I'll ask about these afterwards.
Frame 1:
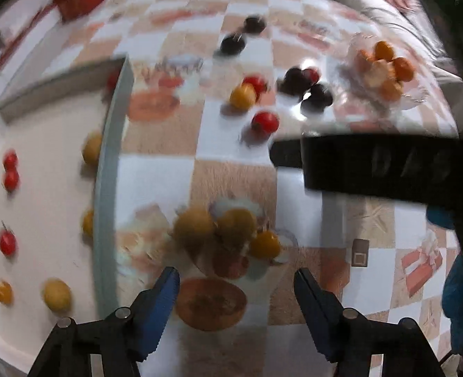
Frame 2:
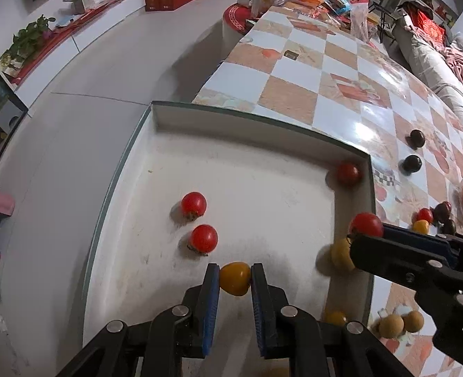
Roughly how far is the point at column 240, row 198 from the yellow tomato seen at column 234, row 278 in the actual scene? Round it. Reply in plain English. The real-world distance between the point at column 240, row 198 and the yellow tomato seen at column 234, row 278 is approximately 8 cm.
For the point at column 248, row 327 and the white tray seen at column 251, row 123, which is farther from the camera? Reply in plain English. Of the point at column 248, row 327 and the white tray seen at column 251, row 123, the one with the larger depth is the white tray seen at column 251, row 123.
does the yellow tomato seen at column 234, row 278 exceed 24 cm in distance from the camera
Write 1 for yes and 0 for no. 0
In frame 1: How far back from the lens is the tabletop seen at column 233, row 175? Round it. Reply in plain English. The z-distance from the camera to the tabletop seen at column 233, row 175 is 17 cm.
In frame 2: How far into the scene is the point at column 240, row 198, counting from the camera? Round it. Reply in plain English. The camera is separated from the point at column 240, row 198 by 18 cm.
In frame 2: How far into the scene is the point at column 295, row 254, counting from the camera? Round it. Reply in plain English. Measured from the camera, the point at column 295, row 254 is 16 cm away.
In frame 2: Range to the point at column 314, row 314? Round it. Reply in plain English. The estimated depth of the point at column 314, row 314 from the camera is 14 cm.
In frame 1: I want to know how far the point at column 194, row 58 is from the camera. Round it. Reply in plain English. Looking through the camera, the point at column 194, row 58 is about 20 cm away.
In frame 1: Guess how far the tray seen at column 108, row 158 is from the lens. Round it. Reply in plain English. In camera coordinates, the tray seen at column 108, row 158 has a depth of 13 cm.
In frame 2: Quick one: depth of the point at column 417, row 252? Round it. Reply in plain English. Seen from the camera, the point at column 417, row 252 lies at a depth of 6 cm.
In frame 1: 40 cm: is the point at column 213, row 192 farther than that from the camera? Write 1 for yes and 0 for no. 0
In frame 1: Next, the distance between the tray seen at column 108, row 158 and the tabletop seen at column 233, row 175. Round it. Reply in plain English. A straight line from the tray seen at column 108, row 158 to the tabletop seen at column 233, row 175 would be 10 cm long.
